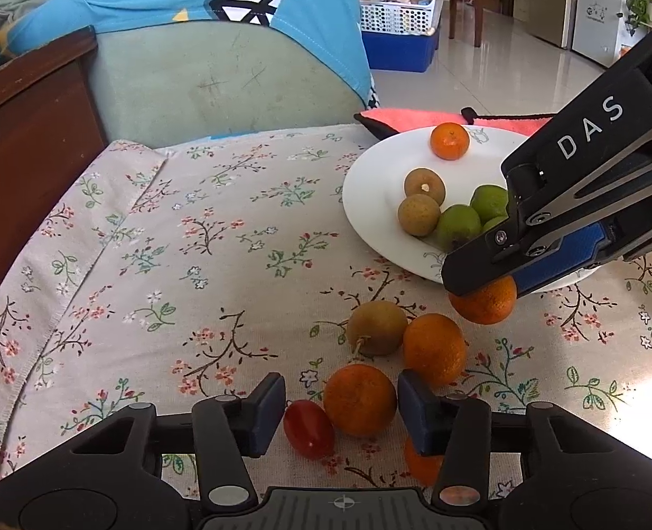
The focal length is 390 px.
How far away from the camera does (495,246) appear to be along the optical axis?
0.13 meters

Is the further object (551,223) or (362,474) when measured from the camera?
(362,474)

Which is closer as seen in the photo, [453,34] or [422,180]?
[422,180]

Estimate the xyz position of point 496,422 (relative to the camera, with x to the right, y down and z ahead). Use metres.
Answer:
(0.043, 0.040, 0.088)

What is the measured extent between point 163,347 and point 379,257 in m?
0.14

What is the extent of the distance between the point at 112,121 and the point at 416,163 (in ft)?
1.17

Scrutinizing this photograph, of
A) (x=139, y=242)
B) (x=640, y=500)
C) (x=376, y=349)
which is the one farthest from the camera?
(x=139, y=242)

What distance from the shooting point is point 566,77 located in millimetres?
1667

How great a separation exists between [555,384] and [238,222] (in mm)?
238

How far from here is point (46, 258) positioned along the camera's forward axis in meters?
0.25

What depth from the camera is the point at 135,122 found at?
1.345ft

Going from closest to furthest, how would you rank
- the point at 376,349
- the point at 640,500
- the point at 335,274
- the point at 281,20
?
the point at 640,500
the point at 376,349
the point at 335,274
the point at 281,20

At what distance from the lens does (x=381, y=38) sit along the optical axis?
1.56 meters

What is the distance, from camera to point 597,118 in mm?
73

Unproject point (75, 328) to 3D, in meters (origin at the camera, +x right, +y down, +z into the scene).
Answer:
(-0.170, 0.040, 0.227)

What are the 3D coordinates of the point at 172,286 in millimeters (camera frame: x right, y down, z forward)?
(-100, 13, 242)

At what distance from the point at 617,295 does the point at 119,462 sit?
262mm

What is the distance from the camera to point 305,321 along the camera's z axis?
8.29 inches

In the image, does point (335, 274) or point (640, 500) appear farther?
point (335, 274)

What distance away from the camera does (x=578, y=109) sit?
0.08 m

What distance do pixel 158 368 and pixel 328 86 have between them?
33.5cm

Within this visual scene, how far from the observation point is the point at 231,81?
1.282 feet

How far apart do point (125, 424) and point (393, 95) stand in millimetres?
1519
